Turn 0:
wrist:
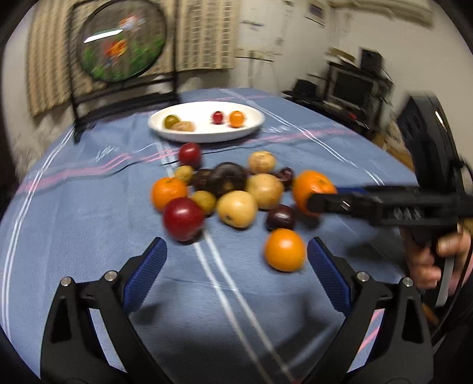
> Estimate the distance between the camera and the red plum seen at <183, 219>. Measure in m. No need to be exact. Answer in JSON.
{"answer_m": 0.15}
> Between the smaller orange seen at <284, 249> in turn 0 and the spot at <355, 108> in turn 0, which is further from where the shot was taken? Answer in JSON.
{"answer": "spot at <355, 108> in turn 0"}
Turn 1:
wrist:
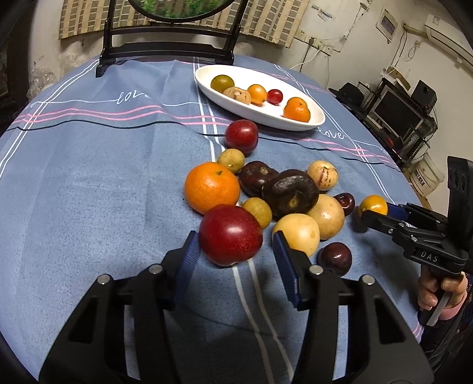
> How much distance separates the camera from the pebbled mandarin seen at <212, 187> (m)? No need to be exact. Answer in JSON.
{"answer_m": 0.13}
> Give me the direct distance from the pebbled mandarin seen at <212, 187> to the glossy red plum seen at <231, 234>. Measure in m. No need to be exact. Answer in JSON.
{"answer_m": 0.04}
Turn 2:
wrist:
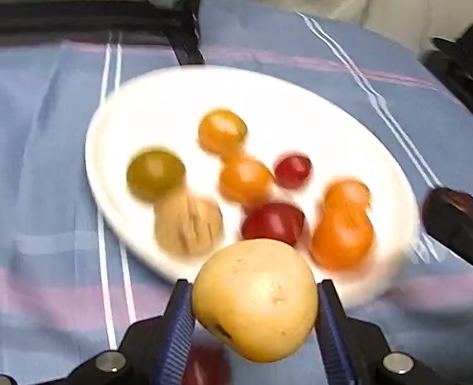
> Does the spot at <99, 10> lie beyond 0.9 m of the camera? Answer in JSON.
{"answer": false}
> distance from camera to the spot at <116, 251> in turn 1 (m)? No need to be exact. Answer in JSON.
{"answer_m": 0.10}
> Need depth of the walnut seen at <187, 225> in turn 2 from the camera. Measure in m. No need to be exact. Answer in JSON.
{"answer_m": 0.22}
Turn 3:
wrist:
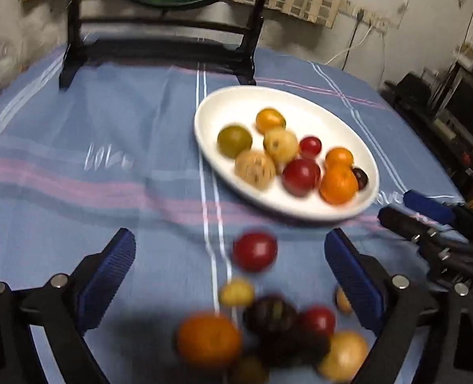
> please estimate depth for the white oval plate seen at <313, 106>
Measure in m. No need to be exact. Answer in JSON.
{"answer_m": 0.38}
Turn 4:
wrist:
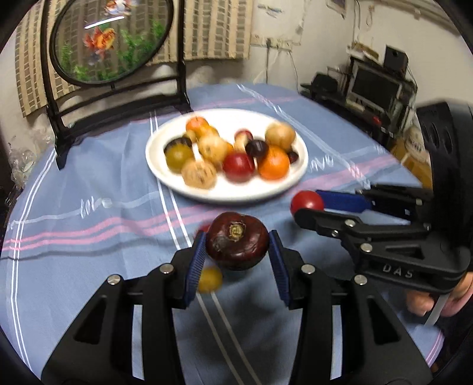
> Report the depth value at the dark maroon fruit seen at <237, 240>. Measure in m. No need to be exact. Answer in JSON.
{"answer_m": 0.11}
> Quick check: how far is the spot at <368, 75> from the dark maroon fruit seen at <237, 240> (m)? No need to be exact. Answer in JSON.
{"answer_m": 1.65}
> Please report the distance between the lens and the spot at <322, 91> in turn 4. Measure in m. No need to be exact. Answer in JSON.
{"answer_m": 1.03}
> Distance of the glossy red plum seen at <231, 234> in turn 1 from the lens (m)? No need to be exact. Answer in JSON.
{"answer_m": 0.11}
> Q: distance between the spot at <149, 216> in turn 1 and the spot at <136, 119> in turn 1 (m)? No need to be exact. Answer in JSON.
{"answer_m": 0.14}
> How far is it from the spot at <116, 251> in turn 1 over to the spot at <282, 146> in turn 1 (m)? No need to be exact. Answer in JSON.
{"answer_m": 0.23}
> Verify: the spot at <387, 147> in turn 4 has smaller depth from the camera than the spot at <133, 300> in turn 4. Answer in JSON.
{"answer": false}
